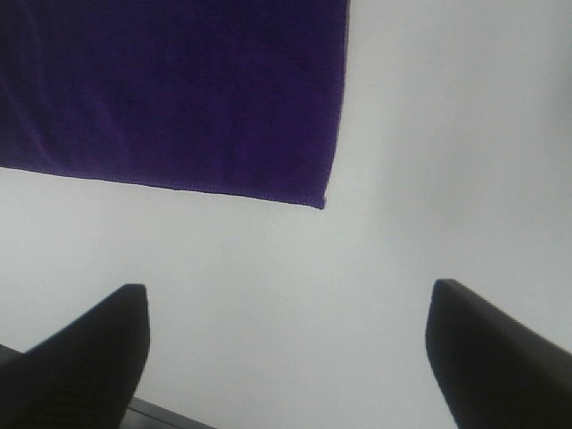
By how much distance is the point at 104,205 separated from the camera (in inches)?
12.45

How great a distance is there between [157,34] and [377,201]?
0.167m

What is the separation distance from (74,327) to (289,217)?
184 mm

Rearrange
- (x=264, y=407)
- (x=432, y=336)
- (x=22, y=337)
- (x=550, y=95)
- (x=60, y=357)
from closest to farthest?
(x=60, y=357) → (x=432, y=336) → (x=550, y=95) → (x=264, y=407) → (x=22, y=337)

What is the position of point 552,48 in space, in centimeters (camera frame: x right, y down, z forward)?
(12.8, -7.2, 21.7)

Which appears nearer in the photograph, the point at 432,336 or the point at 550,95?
the point at 432,336

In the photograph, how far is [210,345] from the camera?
0.985 feet

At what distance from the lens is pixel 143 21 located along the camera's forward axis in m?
0.277

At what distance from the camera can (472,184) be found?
0.236 meters

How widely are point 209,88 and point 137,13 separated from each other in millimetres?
66

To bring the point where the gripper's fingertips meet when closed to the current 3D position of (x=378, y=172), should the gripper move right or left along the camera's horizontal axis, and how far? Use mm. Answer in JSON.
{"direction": "right", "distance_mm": 51}

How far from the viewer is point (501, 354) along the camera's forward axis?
0.280 feet

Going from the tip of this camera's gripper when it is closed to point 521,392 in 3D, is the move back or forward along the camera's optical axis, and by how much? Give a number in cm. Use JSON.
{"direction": "back", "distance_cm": 4.2}

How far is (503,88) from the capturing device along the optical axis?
226 mm

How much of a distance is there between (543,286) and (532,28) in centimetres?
12.9

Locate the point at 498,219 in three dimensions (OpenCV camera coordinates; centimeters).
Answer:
(11.0, 1.0, 23.4)

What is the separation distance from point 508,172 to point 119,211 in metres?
0.245

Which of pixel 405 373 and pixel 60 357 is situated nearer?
pixel 60 357

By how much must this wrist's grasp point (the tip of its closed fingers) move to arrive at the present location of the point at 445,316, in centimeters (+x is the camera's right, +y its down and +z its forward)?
(3.8, -0.3, -1.1)

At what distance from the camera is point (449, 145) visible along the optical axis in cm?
23.7

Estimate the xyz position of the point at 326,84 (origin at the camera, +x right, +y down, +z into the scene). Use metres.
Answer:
(0.023, -0.064, 0.250)

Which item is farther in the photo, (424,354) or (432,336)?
(424,354)

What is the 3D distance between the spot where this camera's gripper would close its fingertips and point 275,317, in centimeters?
16.7

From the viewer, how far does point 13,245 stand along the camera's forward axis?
1.154ft

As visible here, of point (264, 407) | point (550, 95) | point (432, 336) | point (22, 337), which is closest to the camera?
point (432, 336)

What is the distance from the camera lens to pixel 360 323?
26.4 cm

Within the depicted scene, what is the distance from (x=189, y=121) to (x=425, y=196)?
0.486 ft
